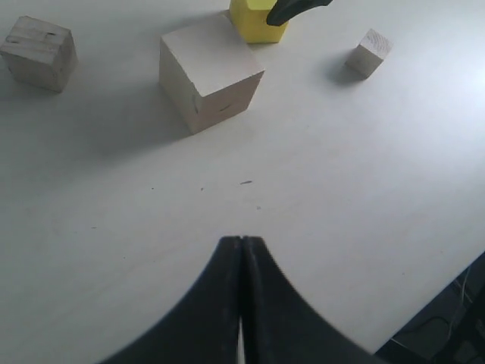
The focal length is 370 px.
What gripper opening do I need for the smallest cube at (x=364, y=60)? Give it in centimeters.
3.8 cm
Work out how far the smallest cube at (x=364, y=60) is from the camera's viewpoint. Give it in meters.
0.503 m
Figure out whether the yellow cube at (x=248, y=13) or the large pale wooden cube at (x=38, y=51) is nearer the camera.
The large pale wooden cube
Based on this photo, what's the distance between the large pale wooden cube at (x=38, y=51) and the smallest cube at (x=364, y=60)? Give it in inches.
15.3 in
